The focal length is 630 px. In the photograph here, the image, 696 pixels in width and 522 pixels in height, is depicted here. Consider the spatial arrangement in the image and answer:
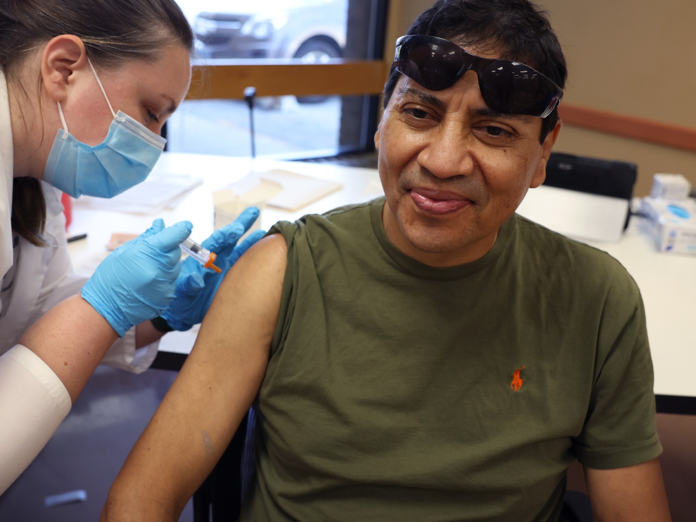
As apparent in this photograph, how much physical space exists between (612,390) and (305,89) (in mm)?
4205

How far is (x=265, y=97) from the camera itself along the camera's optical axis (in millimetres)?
4807

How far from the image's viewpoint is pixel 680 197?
241 cm

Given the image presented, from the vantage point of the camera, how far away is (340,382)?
3.49 ft

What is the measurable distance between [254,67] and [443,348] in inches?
155

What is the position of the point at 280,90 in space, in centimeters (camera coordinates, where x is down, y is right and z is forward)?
(-131, -52, 481)

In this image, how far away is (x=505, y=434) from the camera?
107cm

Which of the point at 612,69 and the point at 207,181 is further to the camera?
the point at 612,69

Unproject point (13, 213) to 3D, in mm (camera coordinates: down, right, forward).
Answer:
(-98, -688, 1275)

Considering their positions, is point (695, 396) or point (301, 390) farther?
point (695, 396)

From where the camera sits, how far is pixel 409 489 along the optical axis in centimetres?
106

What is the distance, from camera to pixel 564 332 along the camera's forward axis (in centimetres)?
112

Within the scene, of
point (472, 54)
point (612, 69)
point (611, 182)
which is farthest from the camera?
point (612, 69)

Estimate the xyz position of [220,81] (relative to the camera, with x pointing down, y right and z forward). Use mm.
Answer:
(-1281, -909, 4467)

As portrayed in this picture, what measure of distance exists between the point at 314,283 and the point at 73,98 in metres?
0.56

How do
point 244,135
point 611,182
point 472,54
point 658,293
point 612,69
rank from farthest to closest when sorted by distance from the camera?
point 244,135 > point 612,69 > point 611,182 > point 658,293 > point 472,54

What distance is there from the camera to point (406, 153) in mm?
1037

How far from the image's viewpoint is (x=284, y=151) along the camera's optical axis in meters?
5.31

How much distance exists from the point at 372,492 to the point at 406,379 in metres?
0.20

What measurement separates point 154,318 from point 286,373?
489 mm

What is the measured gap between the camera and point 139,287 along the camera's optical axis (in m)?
1.16

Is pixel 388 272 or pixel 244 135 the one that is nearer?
pixel 388 272

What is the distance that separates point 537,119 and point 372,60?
4.52m
